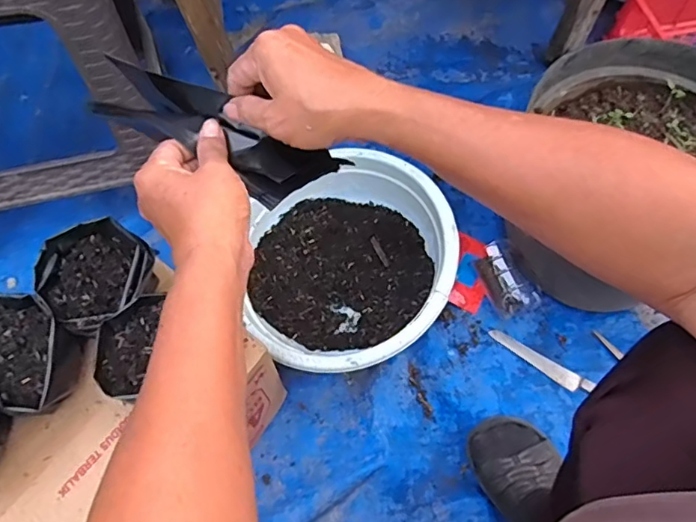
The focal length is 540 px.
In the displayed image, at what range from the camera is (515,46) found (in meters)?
0.983

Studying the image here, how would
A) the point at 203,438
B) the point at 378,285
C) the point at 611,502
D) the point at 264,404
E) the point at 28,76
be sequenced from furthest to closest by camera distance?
the point at 28,76
the point at 378,285
the point at 264,404
the point at 611,502
the point at 203,438

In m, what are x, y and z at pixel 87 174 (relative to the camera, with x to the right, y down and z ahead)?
(-0.339, -0.113, 0.703)

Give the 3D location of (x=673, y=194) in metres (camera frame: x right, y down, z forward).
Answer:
(0.155, -0.032, 0.259)

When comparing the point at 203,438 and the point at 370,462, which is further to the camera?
the point at 370,462

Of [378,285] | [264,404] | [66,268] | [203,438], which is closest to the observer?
[203,438]

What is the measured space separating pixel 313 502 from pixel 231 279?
0.440 m

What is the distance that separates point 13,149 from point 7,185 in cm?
25.6

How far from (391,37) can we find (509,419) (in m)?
0.700

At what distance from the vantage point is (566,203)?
0.934 ft

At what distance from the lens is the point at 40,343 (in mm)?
524

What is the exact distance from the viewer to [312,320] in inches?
29.89

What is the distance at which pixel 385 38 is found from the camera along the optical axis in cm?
99.4

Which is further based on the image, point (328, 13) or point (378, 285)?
point (328, 13)

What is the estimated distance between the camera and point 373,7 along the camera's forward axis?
101.7cm

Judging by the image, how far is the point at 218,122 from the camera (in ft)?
1.257

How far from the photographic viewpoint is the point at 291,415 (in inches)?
28.66

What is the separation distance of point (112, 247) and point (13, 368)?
145 millimetres

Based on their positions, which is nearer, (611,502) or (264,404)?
(611,502)

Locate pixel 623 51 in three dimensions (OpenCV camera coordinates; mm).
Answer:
(352, -269, 693)

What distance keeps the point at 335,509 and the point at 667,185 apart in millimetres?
546

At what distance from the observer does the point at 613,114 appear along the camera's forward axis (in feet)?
2.274

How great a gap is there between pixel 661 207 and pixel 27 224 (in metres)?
0.852
